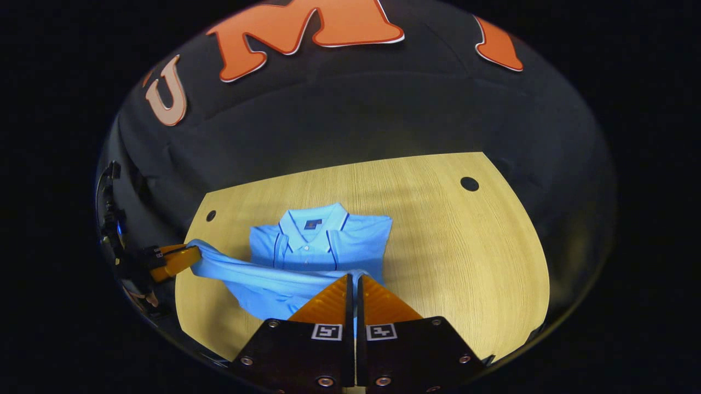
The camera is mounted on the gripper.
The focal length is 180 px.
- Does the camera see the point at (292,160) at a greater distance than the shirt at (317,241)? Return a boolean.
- true
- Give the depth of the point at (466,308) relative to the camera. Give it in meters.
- ~0.201 m
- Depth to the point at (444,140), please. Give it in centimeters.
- ~40.6 cm
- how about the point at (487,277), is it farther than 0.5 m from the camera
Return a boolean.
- false
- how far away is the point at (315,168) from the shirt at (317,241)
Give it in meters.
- ~0.263 m
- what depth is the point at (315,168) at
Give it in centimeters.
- ~51.0 cm
